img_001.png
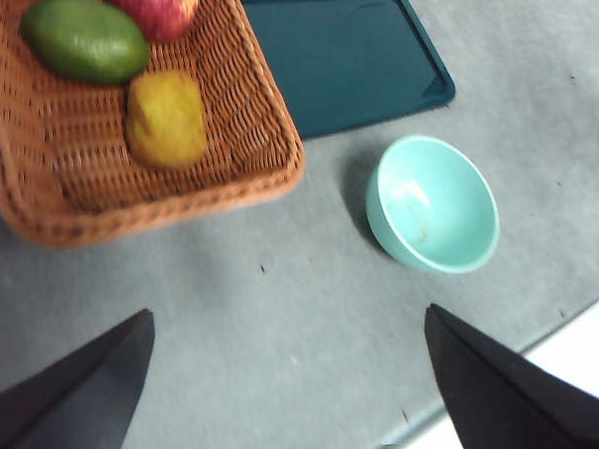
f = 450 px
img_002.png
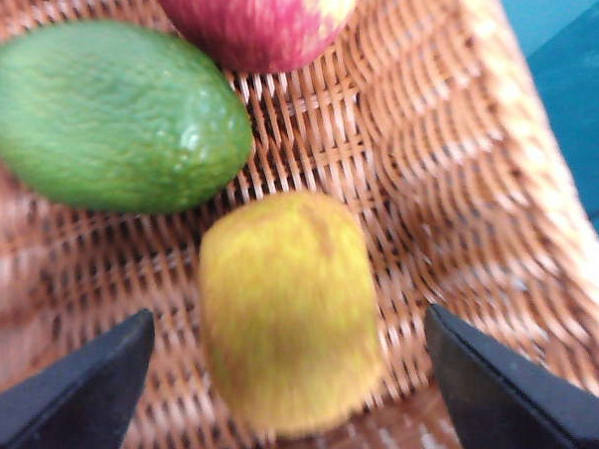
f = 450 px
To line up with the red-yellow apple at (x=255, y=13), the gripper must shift left.
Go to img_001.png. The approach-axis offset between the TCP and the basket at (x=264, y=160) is twenty-three centimetres.
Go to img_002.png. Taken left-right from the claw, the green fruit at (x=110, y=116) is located five centimetres left.
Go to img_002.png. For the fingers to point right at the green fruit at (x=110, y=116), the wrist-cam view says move up.
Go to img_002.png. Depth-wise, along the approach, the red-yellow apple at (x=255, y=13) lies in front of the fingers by three centimetres.
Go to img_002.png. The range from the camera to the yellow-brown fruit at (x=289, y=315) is twelve centimetres.
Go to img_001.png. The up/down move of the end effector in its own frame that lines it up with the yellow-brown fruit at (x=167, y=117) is two centimetres up.
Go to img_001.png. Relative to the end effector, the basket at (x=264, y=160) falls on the left.
